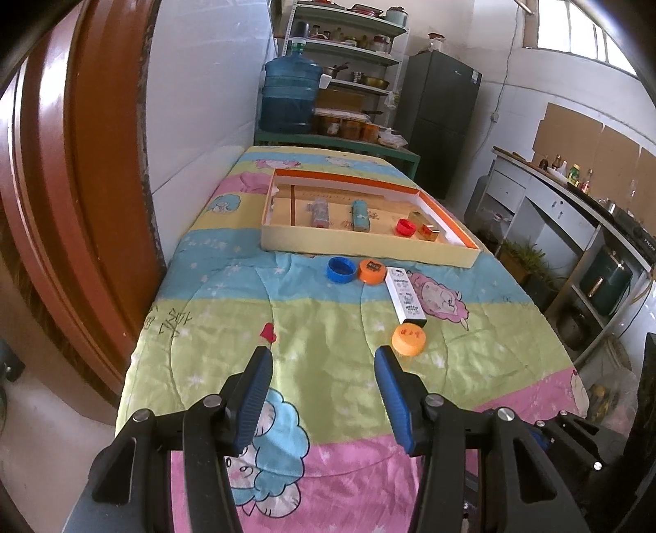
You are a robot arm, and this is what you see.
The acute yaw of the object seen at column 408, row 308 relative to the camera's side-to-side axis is 85°.
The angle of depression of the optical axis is 36°.
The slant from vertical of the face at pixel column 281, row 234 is 0°.
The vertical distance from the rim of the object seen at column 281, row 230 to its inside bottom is 2.6 centimetres.
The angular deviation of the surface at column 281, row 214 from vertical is 85°.
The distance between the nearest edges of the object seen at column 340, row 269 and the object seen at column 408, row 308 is 3.4 centimetres.
